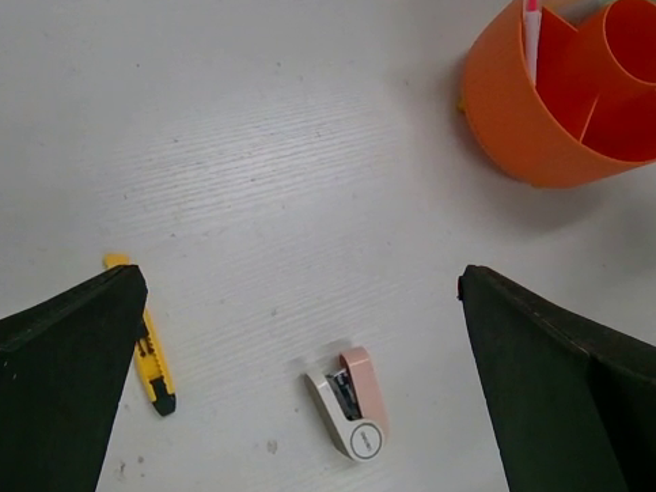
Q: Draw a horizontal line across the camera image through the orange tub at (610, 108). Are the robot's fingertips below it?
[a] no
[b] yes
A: b
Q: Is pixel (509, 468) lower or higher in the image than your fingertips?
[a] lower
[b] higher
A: a
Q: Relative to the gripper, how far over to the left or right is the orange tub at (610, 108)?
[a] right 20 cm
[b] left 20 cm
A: a
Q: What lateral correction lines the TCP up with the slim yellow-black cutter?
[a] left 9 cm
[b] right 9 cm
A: a
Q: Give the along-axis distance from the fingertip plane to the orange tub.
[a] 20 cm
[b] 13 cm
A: a
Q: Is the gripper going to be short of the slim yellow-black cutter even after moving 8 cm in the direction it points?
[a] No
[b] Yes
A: a
